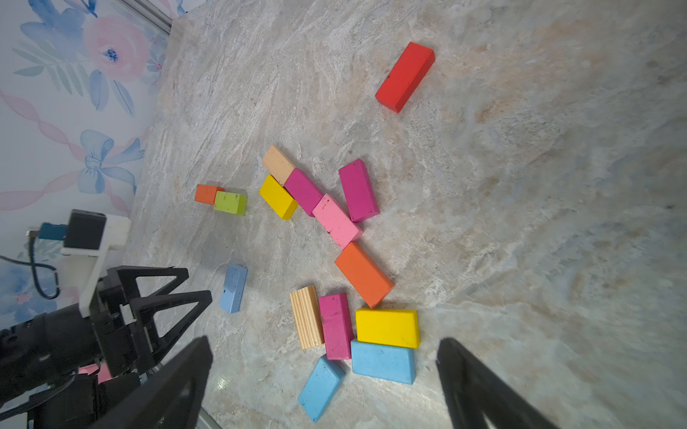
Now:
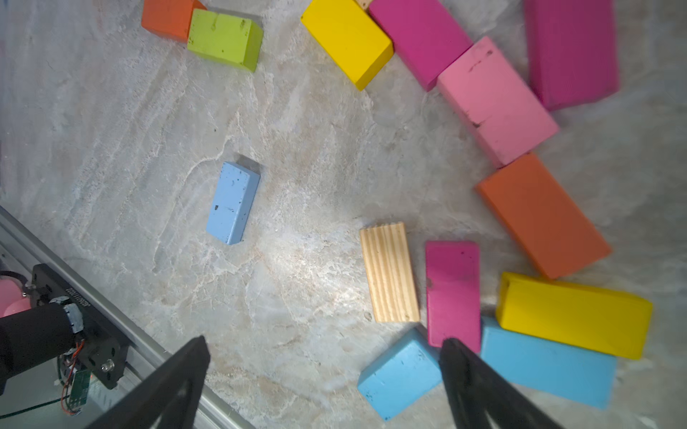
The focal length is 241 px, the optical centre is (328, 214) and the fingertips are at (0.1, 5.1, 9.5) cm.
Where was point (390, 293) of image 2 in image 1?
[306, 329]
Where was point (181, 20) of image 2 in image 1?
[211, 196]
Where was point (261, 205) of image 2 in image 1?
[248, 286]
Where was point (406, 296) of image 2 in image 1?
[313, 329]
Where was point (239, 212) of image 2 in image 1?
[236, 292]
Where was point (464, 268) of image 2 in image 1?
[336, 307]
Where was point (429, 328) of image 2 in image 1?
[326, 348]
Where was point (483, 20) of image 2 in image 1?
[331, 183]
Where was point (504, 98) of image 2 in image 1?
[336, 219]
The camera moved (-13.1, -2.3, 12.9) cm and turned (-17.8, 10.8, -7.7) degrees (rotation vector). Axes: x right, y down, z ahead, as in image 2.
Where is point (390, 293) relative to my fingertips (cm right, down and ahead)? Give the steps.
Match in image 1: (306, 329)
Lens distortion: small
With the camera's turn undone = (306, 329) rotated by (17.8, -10.8, 7.7) degrees = (253, 243)
Parallax in x = 253 - 390 = -137 px
Pixels from centre = 253 - 328 = -75 px
Depth = (focal length × move right - pixels from centre × move ahead) / parallax = (241 × (-13.1) - (-75) × 12.9) / (-137) = (-3157.1 - (-967.5)) / (-137) = -2189.6 / (-137) = 16.0 cm
Right of the camera ≈ 4.1 cm
Down from the camera ≈ 4.9 cm
From the fingertips = (right, down, depth) - fingertips = (4.1, 4.9, 16.0) - (0.1, 5.1, 9.5) = (4.0, -0.2, 6.5) cm
Would the fingertips close on that exact spot? no
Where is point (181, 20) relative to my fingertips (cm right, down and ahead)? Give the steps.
Match in image 1: (211, 196)
Lens distortion: small, but non-square pixels can throw off triangulation
Depth ≈ 20.2 cm
Right of the camera ≈ -12.3 cm
Down from the camera ≈ -15.2 cm
From the fingertips = (right, down, depth) - fingertips = (-12.3, -15.2, 20.2) - (0.1, 5.1, 9.5) = (-12.4, -20.3, 10.7) cm
Would the fingertips close on that exact spot? no
